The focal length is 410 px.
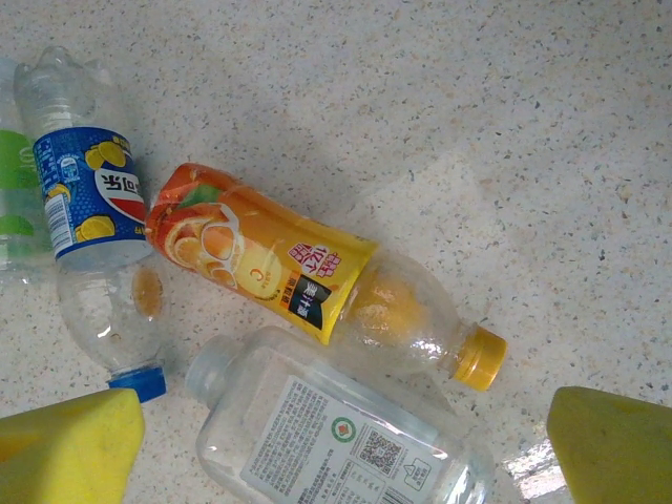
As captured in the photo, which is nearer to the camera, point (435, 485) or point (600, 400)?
point (600, 400)

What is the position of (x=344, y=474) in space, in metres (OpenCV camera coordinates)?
(0.004, 0.106, 0.199)

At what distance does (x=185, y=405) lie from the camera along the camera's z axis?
274mm

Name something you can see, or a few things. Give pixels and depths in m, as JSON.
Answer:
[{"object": "dented blue-label bottle", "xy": [89, 210], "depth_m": 0.241}, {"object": "flat white-label bottle", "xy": [336, 446], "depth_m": 0.201}, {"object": "orange bottle", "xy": [273, 268], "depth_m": 0.210}]

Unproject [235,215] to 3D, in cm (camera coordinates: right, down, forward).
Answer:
(-5.4, -2.1, 21.8)

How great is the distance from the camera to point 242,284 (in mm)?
219

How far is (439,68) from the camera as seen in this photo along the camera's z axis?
264mm

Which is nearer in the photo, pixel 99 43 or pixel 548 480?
pixel 548 480

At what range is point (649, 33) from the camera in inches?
9.49

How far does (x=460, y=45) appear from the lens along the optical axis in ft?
0.864

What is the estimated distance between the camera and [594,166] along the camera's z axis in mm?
239

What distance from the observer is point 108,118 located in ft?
0.892

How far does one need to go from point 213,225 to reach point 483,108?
179 mm

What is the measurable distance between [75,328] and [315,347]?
0.142m

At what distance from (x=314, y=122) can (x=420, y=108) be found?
2.78 inches

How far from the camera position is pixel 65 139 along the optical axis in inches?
9.76

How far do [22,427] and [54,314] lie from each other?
0.281 m

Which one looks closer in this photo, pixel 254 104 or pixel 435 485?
pixel 435 485
